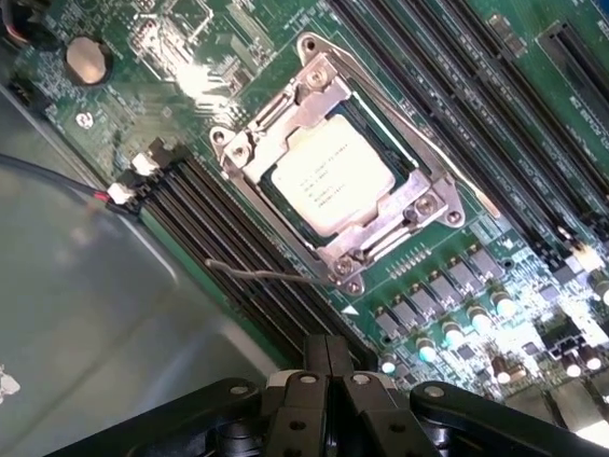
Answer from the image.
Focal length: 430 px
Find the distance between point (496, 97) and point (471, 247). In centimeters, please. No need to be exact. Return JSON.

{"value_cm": 6}

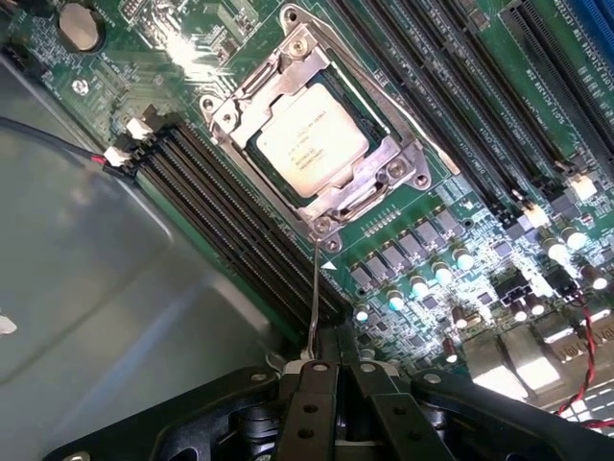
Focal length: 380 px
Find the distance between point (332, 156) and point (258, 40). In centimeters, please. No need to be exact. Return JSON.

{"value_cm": 6}

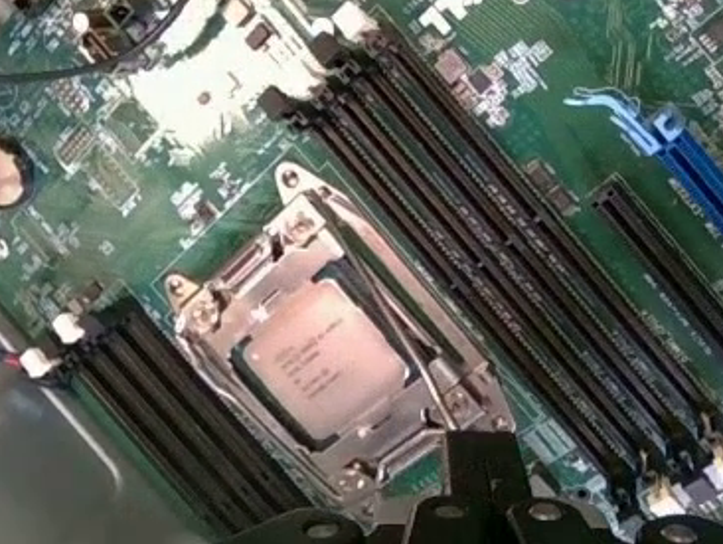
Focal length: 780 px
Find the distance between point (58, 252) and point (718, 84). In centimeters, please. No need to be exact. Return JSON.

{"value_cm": 21}

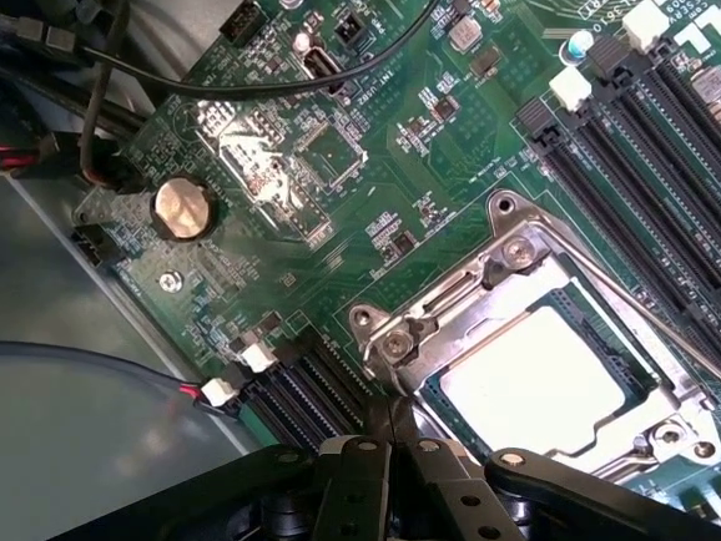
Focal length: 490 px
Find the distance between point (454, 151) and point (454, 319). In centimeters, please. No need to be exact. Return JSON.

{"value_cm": 5}

